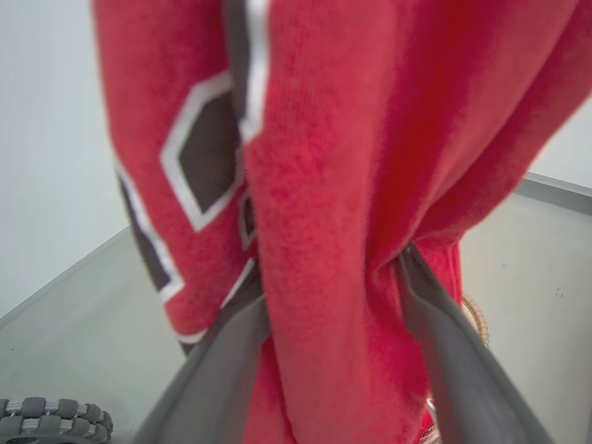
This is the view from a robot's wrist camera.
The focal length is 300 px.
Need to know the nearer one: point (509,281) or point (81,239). point (509,281)
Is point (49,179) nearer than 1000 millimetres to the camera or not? yes
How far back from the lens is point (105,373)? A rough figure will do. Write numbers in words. five hundred thirty millimetres
